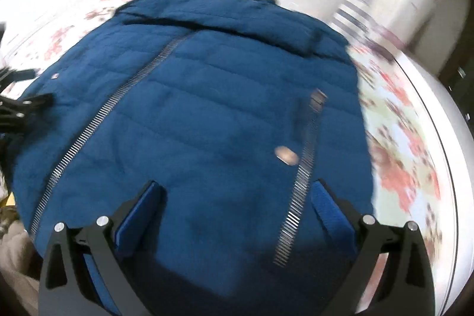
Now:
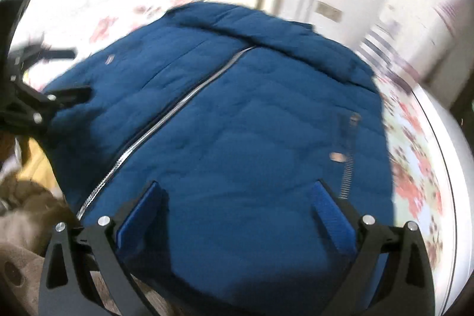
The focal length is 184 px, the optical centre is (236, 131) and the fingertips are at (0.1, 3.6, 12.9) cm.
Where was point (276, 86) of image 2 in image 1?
[213, 73]
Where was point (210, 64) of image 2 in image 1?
[143, 60]
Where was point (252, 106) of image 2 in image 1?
[177, 104]
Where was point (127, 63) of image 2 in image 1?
[68, 76]
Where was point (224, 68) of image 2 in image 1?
[155, 63]
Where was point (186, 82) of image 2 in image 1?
[113, 87]
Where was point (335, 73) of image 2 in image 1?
[294, 46]
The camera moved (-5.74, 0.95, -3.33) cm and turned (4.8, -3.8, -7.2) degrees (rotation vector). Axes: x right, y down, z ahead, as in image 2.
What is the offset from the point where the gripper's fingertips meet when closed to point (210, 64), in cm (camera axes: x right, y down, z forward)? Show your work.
In image 1: (143, 60)
Lens distortion: too large to triangulate
Depth ≈ 24.7 cm
Right of the camera ≈ -3.6 cm
Down from the camera ≈ -9.6 cm
From the fingertips = (right, down, depth) - fingertips = (-3.6, -9.6, 24.7) - (0.1, 3.6, 12.9) = (-3.7, -13.2, 11.8) cm
Between the fingers? no
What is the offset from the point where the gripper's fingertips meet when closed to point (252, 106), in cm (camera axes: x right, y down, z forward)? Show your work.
In image 1: (177, 104)
Lens distortion: small
Corrected for the turn = (177, 104) rotated by (-4.8, 3.8, 7.2) degrees = (193, 114)
Shift in x = 193 - 252 = -59 px
Pixels from centre = 193 - 236 = -43 px
Depth = (focal length · move right - pixels from centre · move ahead) / shift = (184 · (-5.74) - (-43) · (-3.33)) / (-59) = (-1056.16 - 143.19) / (-59) = -1199.35 / (-59) = 20.3 cm
Right of the camera = (x - centre x) · depth / focal length = (252 - 236) · 20.3 / 184 = 1.8 cm
Down from the camera = (y - centre y) · depth / focal length = (106 - 131) · 20.3 / 184 = -2.8 cm
From the fingertips = (right, down, depth) - fingertips = (1.8, -2.8, 20.3) - (0.1, 3.6, 12.9) = (1.7, -6.4, 7.4) cm
Between the fingers? no
